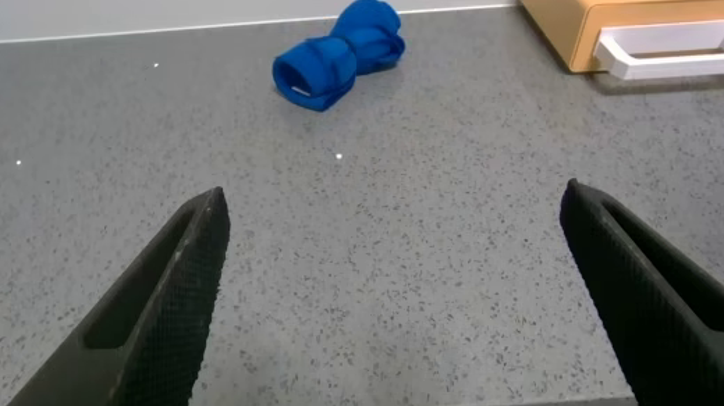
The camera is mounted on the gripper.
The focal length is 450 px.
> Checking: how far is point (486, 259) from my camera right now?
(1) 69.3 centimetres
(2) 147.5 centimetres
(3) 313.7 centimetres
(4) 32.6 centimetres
(4)
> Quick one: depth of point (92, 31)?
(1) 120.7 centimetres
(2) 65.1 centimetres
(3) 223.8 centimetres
(2)
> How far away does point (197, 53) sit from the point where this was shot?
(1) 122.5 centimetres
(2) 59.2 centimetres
(2)
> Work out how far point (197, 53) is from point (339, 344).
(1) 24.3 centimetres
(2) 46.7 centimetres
(2)
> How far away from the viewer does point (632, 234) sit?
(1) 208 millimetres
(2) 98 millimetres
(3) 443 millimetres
(2)
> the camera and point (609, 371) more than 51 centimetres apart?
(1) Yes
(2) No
(2)
